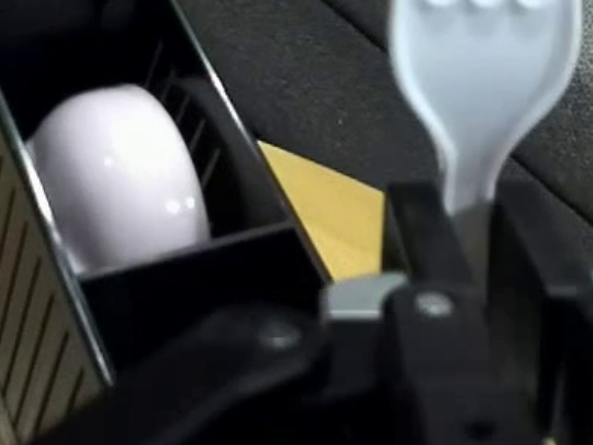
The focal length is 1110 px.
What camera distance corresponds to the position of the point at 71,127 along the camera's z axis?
306mm

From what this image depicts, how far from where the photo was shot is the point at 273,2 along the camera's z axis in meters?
0.918

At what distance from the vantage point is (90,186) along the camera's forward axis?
0.299 meters

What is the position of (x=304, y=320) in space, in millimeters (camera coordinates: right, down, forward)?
(1, 11, 126)

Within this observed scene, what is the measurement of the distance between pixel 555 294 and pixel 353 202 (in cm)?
30.8

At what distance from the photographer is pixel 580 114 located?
0.752 metres

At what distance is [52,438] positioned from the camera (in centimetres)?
10.5

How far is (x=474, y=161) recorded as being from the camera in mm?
178

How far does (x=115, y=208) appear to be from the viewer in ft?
0.976

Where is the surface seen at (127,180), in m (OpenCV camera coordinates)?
(-0.046, -0.011, 0.300)

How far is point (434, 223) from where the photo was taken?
0.153 meters

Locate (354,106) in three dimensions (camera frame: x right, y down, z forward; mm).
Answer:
(48, -97, 917)

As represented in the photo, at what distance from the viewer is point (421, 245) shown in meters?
0.147
